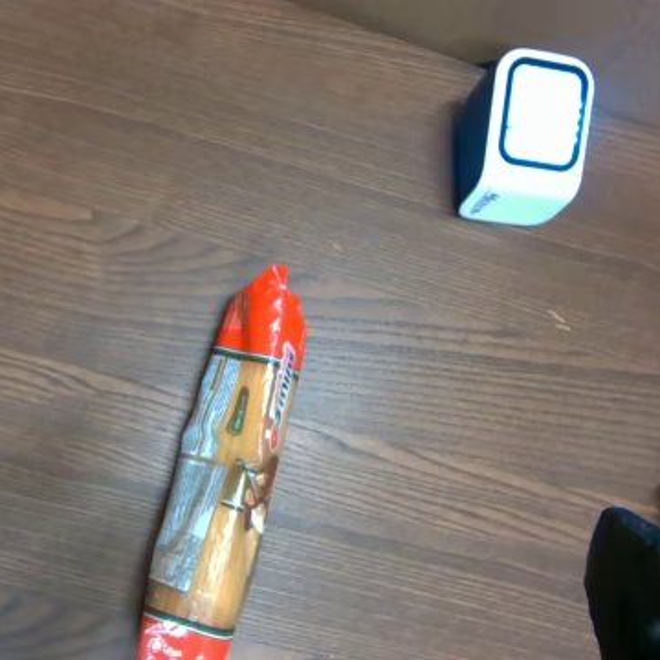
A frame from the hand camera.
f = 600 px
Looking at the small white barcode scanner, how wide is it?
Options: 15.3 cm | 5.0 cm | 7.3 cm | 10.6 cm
10.6 cm
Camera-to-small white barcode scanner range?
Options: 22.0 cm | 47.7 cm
47.7 cm
